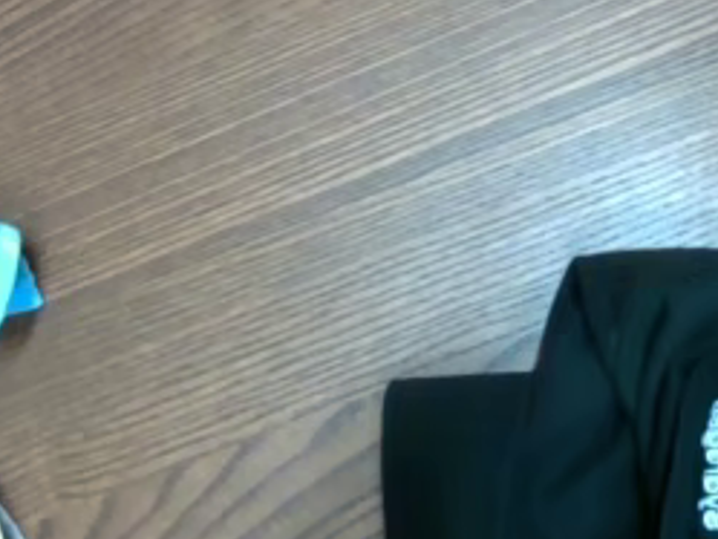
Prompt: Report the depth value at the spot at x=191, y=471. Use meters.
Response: 0.417

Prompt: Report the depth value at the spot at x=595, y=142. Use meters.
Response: 0.406

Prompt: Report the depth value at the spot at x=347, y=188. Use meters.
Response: 0.425

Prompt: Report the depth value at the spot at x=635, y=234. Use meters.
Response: 0.395

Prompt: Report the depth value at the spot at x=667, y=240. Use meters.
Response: 0.392

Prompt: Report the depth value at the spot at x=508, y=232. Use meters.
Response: 0.407

